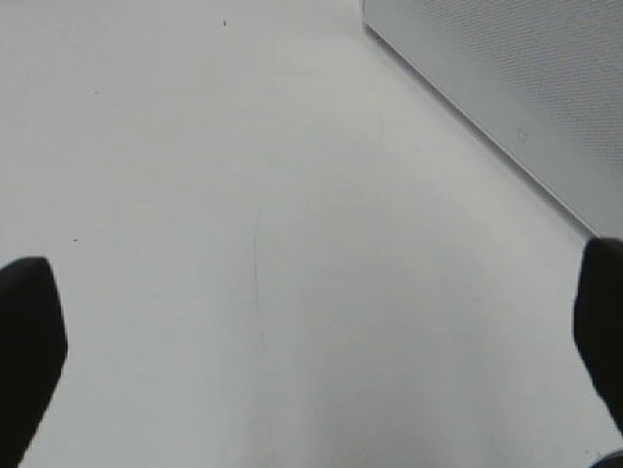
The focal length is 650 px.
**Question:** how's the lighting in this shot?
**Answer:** it's soft and fairly even, with a slightly brighter patch and some faint shading on the surface.

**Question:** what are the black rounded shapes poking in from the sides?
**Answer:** the gripper's fingers

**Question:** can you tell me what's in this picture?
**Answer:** a mostly bare white surface with a few dark specks and faint scratches, a grey textured panel at the top right, and black gripper fingers at the left and right edges.

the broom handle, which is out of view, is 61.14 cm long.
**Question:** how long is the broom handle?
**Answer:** the broom handle is 61.14 cm long.

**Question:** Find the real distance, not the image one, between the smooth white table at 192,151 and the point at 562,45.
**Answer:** 25.3 cm

